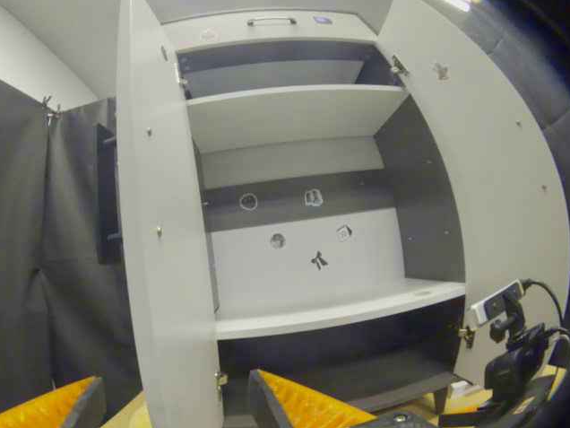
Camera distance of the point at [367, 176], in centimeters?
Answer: 74.1 cm
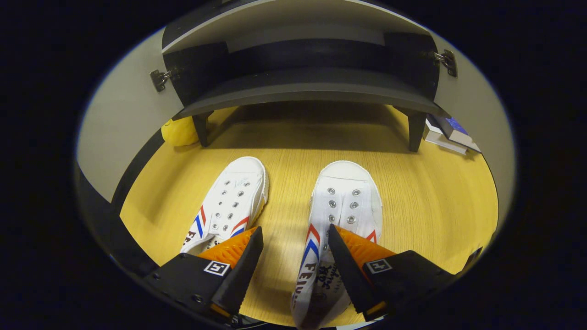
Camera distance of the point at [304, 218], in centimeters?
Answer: 17.2 cm
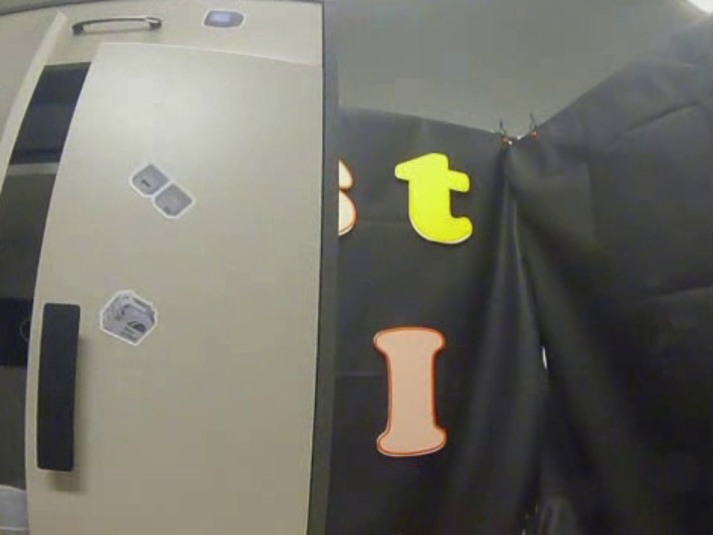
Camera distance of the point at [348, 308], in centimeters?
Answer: 104.7 cm
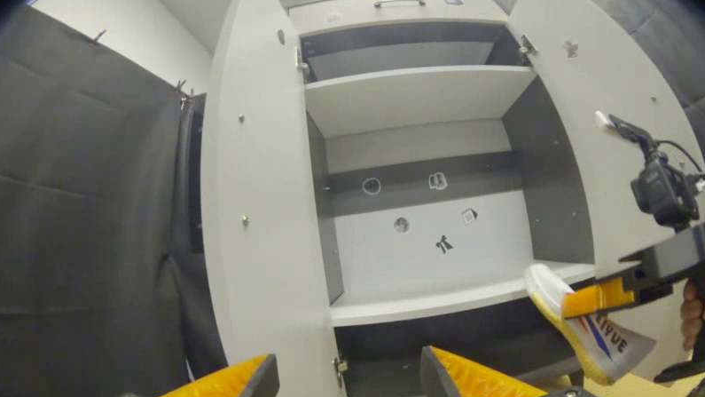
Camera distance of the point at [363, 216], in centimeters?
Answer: 65.4 cm
